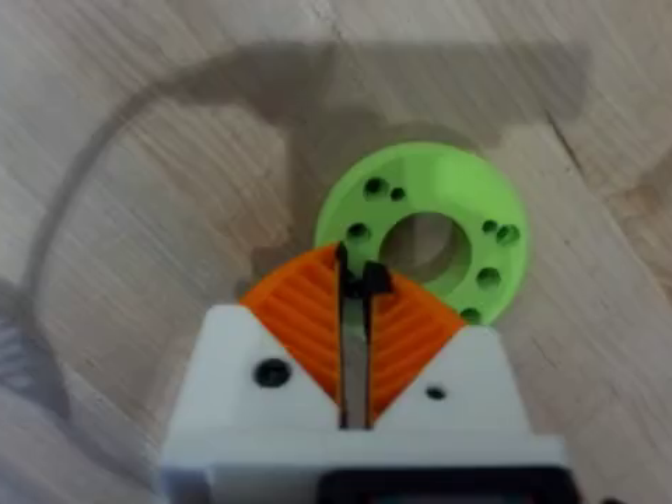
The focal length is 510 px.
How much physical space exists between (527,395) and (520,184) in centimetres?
10.5

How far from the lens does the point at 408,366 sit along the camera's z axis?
151mm

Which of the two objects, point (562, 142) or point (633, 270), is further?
point (633, 270)

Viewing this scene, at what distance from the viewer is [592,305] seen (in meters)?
0.237

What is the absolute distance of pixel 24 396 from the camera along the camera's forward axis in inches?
9.10

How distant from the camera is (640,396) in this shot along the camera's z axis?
0.254 metres

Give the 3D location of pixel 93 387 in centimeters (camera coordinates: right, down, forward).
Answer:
(-10.8, 6.0, 23.2)

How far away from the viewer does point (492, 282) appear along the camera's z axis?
21.0cm

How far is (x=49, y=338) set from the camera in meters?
0.224

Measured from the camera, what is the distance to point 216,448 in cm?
10.9

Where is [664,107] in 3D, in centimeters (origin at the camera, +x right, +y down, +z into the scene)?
(13.8, -6.1, 21.2)

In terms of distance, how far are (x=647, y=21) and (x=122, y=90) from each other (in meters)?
0.209

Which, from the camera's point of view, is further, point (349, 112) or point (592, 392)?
point (592, 392)

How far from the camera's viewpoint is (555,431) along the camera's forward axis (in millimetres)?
257

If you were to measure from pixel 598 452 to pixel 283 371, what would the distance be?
0.673 ft

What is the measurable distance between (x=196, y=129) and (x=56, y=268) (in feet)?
0.272

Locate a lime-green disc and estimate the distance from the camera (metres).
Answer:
(431,230), 0.218 metres

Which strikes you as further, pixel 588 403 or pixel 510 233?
pixel 588 403
